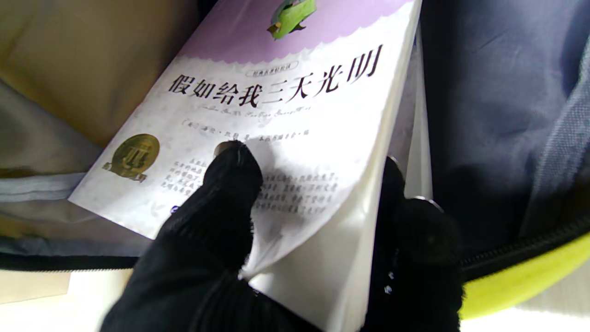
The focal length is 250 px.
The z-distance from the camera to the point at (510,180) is 13 cm.
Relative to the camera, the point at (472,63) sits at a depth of 14 cm.
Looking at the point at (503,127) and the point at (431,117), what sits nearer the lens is the point at (503,127).
